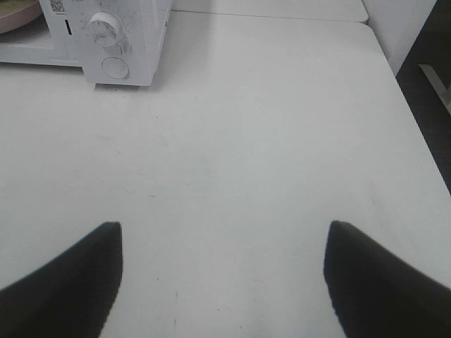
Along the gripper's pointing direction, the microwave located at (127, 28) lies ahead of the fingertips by 36.7 centimetres.
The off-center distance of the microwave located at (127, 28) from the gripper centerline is 11.4 centimetres to the left.
